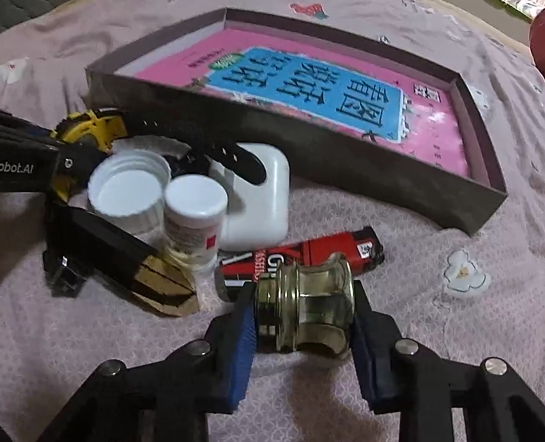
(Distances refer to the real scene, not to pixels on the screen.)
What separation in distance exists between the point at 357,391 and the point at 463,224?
11.7 cm

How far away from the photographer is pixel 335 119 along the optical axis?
0.691 feet

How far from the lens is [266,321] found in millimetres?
109

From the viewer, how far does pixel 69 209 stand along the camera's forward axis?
0.12 metres

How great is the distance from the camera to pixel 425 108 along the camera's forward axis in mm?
249

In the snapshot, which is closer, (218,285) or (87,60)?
(218,285)

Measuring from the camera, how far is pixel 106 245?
0.12 meters

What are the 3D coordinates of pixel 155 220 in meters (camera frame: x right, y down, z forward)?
(-0.063, 0.000, 0.154)

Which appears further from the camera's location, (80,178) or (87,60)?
(87,60)

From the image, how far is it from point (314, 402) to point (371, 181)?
0.12 meters

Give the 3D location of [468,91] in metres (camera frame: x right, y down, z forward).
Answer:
(0.192, -0.129, 0.234)

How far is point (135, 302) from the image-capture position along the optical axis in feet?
0.40

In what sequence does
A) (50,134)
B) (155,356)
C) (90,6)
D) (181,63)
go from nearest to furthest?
(155,356) < (50,134) < (181,63) < (90,6)

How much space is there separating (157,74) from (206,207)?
18.4 cm

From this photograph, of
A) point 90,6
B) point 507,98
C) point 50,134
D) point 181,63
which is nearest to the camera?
point 50,134

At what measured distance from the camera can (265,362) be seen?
0.11m

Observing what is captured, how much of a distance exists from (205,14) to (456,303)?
0.37 meters

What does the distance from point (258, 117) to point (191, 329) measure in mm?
112

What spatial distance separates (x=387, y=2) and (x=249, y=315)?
0.77m

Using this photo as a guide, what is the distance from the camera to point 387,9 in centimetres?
50.6

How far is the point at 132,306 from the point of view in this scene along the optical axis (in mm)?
122

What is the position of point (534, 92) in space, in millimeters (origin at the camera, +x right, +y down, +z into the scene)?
(511, -256, 386)

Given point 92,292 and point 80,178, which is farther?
point 80,178
